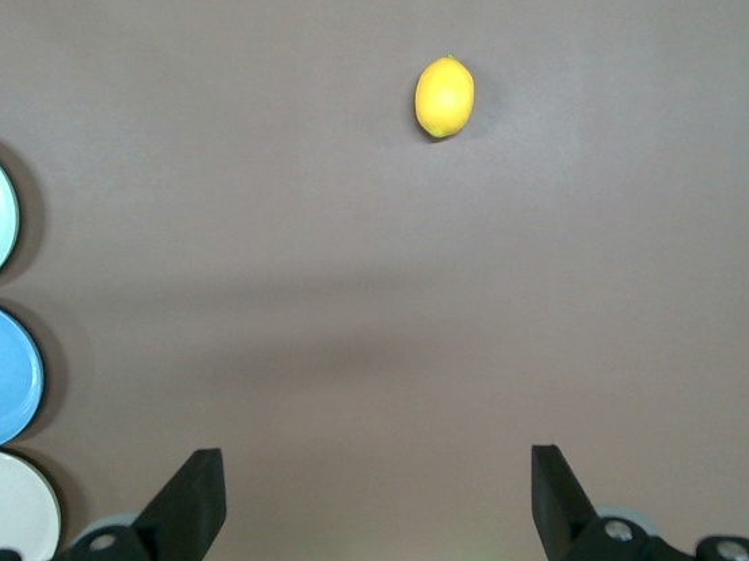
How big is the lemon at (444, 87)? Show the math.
Physical size ~ 8.3 cm
Opposite edges: (444, 57), (444, 136)
Apparent size = 136 - 57 = 79 px
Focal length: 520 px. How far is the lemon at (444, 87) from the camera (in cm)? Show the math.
Distance = focal length * physical size / apparent size = 520 * 8.3 / 79 = 54.6 cm
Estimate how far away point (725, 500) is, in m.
0.67
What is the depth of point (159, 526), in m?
0.11
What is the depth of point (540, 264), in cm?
62.7
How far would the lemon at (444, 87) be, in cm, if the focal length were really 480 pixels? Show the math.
Distance = focal length * physical size / apparent size = 480 * 8.3 / 79 = 50.4 cm
